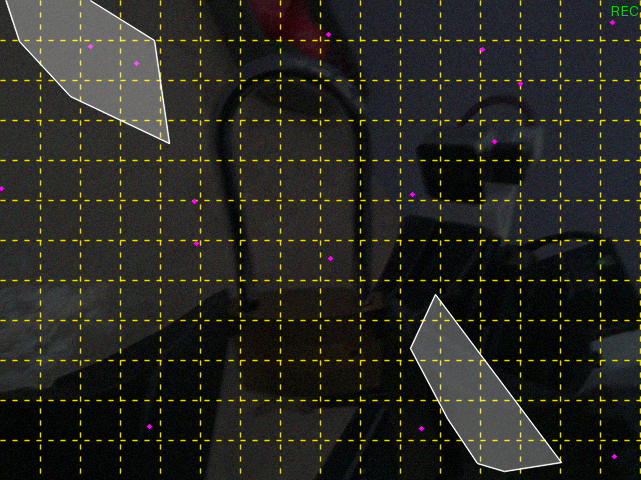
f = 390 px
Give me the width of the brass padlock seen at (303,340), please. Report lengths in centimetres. Roughly 4.6 centimetres.
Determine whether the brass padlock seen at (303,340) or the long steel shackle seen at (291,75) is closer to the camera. The long steel shackle sits closer.
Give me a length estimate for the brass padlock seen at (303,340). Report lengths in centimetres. 11.2 centimetres.
